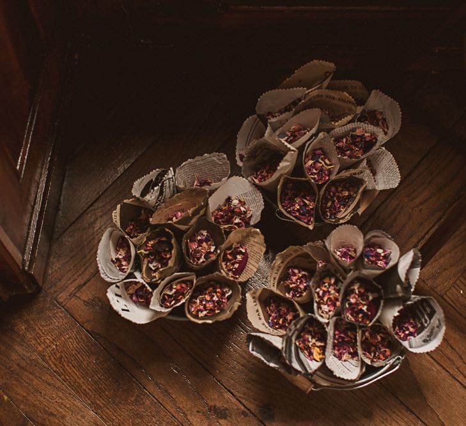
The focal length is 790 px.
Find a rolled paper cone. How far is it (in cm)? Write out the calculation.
Location: (422, 320)
Opposite edges: (386, 301), (442, 338)
Size in the image = √((442 − 386)² + (338 − 301)²) = 67 px
Physical size ≈ 8.0 cm
Distance = focal length × physical size ÷ size in the image = 790 × 8.0 ÷ 67 = 94.3 cm
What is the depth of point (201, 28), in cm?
104.6
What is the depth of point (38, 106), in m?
1.000
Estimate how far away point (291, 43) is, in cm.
106.7
